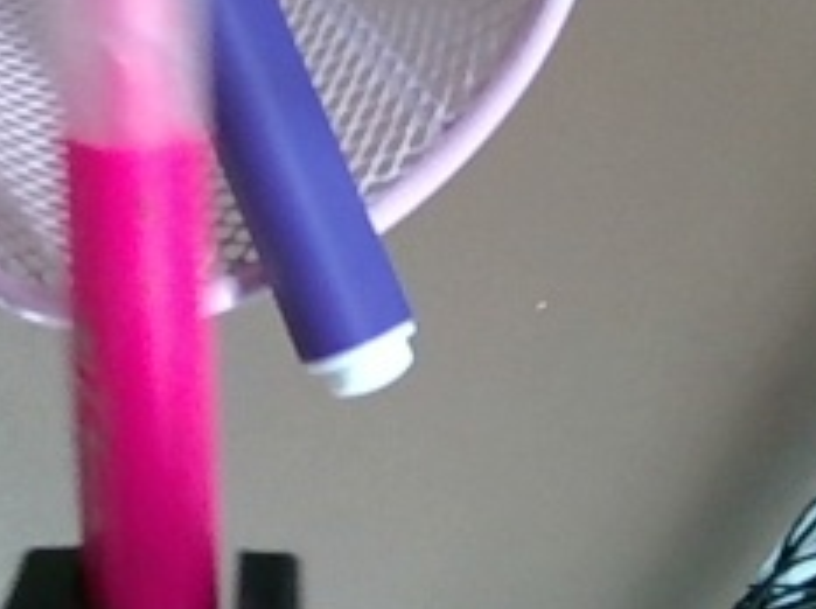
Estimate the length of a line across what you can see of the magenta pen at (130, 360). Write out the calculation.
True span ≈ 1.4 cm
Endpoints: (75, 362), (212, 359)
Apparent span = √((212 − 75)² + (362 − 359)²) = 137 px
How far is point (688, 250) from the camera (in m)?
0.474
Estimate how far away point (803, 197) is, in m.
0.492
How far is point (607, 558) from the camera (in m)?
0.660
